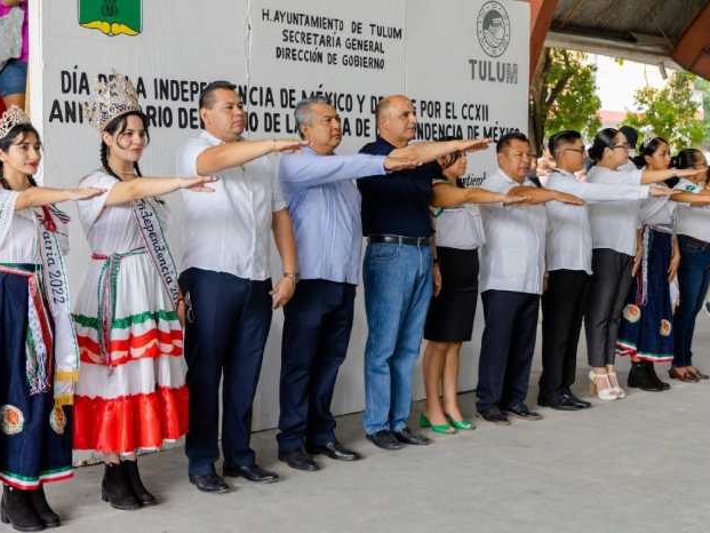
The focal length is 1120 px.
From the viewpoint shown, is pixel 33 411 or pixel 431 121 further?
pixel 431 121

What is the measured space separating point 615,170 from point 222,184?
294 cm

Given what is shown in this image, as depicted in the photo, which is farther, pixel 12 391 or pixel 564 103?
pixel 564 103

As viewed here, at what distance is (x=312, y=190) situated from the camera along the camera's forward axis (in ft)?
16.5

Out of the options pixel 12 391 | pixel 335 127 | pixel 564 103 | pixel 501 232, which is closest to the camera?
pixel 12 391

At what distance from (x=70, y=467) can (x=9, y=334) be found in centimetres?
57

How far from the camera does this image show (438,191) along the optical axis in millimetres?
5577

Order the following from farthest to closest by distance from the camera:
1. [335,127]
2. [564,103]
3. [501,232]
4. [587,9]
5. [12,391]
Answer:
[564,103], [587,9], [501,232], [335,127], [12,391]

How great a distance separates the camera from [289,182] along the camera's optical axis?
493cm

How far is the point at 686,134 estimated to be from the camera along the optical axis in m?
24.1

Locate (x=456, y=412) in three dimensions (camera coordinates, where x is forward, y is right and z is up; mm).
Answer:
(6005, 546, -782)

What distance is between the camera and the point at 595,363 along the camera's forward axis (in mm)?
6783

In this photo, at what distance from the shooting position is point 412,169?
209 inches

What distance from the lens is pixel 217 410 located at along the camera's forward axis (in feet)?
15.5

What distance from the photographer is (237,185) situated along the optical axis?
4.60 metres

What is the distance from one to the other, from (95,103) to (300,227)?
3.72ft

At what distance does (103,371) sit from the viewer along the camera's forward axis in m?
4.30

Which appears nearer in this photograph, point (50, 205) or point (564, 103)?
point (50, 205)

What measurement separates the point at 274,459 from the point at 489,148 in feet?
8.95

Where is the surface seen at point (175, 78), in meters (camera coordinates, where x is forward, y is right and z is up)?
(5.34, -0.85, 0.90)

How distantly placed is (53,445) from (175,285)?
2.49 ft

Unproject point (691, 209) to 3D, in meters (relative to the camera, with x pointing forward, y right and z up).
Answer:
(7.23, 2.18, 0.37)

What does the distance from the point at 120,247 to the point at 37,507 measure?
1.03 meters
